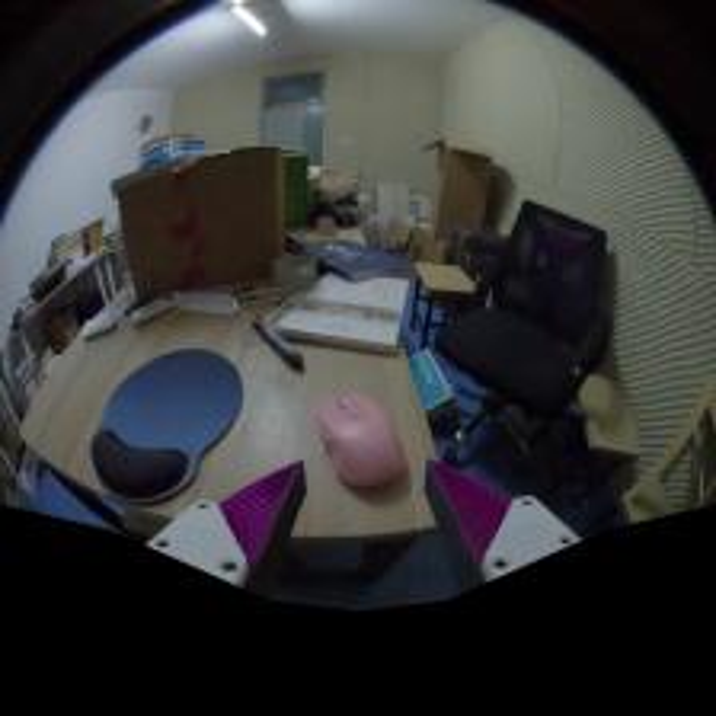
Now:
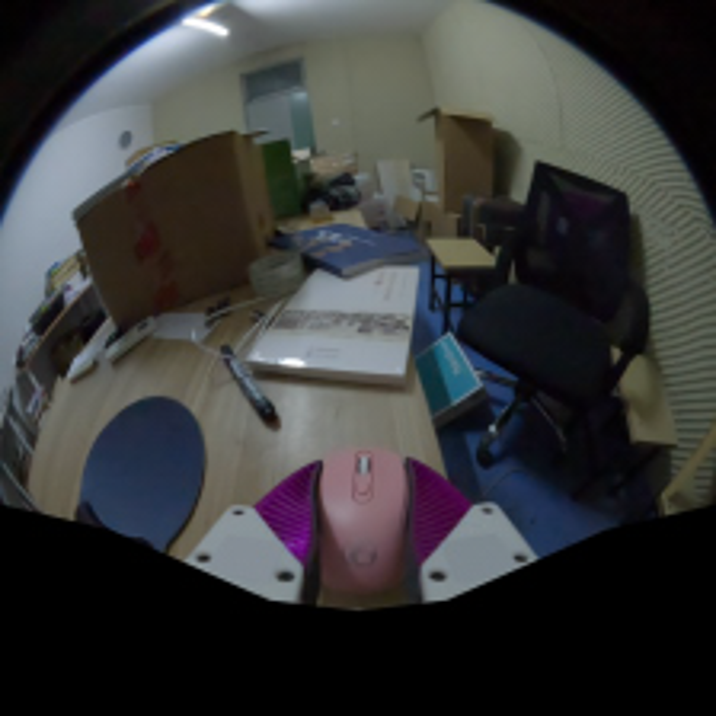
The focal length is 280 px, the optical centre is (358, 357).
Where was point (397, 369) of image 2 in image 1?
[391, 341]
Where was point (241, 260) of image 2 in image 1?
[265, 256]
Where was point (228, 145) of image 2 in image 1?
[273, 157]
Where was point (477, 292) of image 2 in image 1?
[456, 315]
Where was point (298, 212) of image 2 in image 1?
[306, 224]
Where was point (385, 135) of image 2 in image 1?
[389, 159]
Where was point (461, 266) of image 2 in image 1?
[444, 290]
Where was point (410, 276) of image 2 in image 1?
[402, 286]
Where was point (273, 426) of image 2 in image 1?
[299, 372]
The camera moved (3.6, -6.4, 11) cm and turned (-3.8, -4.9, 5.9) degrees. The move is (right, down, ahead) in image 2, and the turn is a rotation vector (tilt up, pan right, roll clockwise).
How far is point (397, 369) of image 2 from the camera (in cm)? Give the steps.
In image 1: (391, 341)
Lens distortion: small
With the camera's turn undone = (391, 341) rotated by (3.8, 4.9, -5.9) degrees = (413, 317)
Parallax in y = 317 - 369 = -52 px
Pixels from centre = 317 - 357 = -40 px
Depth = (focal length · move down - pixels from centre · move ahead) / parallax = (280 · (-6.4) - (-40) · 11) / (-52) = (-1792 - (-440)) / (-52) = -1352 / (-52) = 26.0 cm
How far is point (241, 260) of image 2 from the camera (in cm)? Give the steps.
In image 1: (265, 256)
Lens distortion: too large to triangulate
Estimated depth ≈ 47.2 cm
